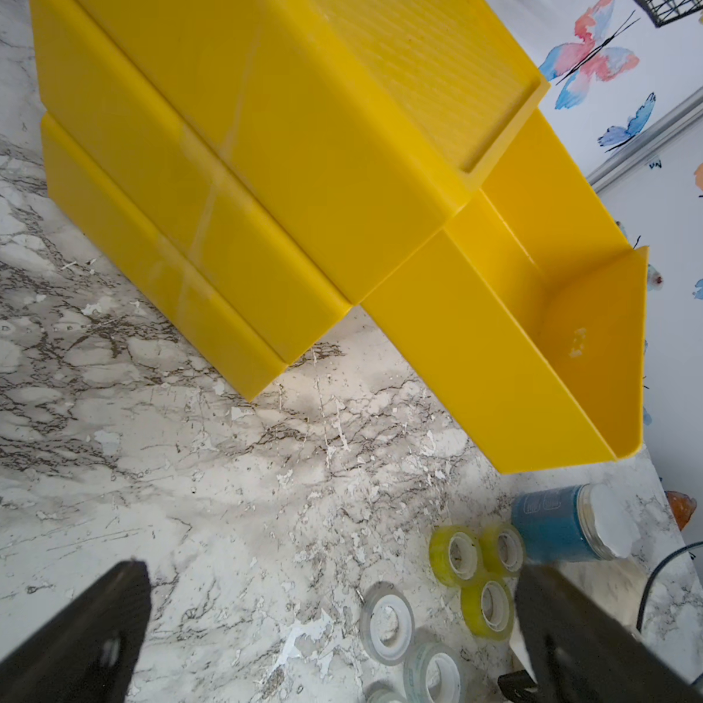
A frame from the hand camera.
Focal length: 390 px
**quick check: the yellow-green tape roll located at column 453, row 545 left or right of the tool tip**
Right.

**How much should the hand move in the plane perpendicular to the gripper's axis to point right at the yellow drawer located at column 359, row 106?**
Right by 0.010 meters, up by 0.099 meters.

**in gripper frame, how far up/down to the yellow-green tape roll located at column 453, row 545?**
Down by 0.219 meters.

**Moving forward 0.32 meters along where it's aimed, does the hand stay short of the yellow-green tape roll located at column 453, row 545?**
No.

